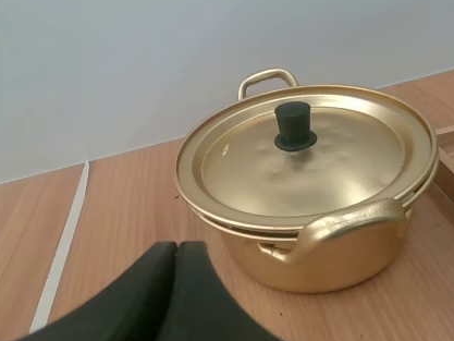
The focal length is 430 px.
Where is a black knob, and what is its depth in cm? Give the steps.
Location: (294, 136)
Edge pixels: (295, 101), (295, 150)
Size in the image = 150 - 101 = 49 px
Physical size: about 3.2 cm
Depth = focal length * physical size / size in the image = 430 * 3.2 / 49 = 28.1 cm
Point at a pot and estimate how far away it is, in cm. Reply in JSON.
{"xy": [309, 174], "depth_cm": 25.7}
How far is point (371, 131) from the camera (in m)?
0.287
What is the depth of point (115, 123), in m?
0.488
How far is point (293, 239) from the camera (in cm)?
22.0
